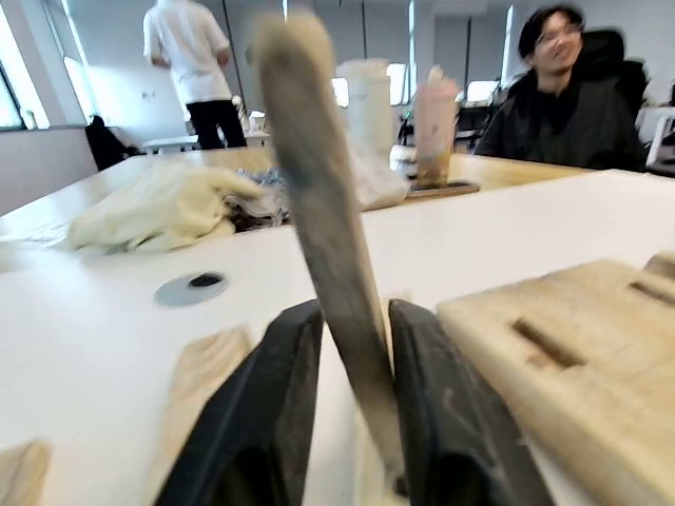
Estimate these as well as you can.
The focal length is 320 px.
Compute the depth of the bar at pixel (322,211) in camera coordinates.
2.4 inches.
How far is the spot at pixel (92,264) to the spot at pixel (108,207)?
3.3 inches.
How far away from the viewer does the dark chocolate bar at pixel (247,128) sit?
Not in frame.
